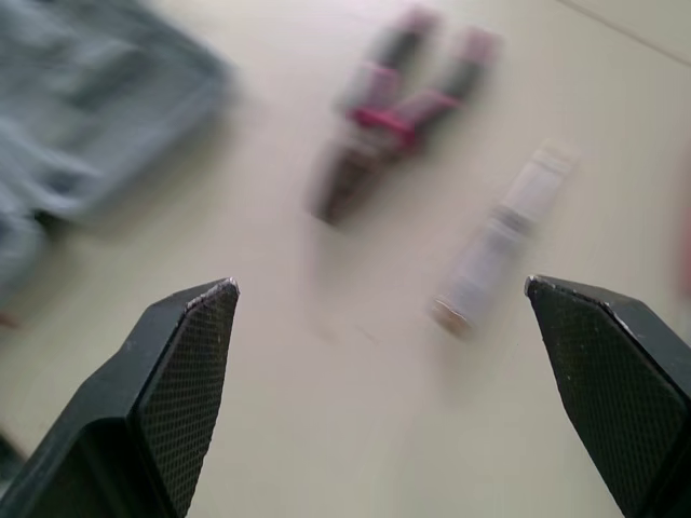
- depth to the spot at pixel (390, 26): 26.8 cm.
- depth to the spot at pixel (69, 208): 20.1 cm.
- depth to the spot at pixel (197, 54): 24.1 cm.
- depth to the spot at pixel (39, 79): 24.4 cm.
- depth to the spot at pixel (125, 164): 21.1 cm.
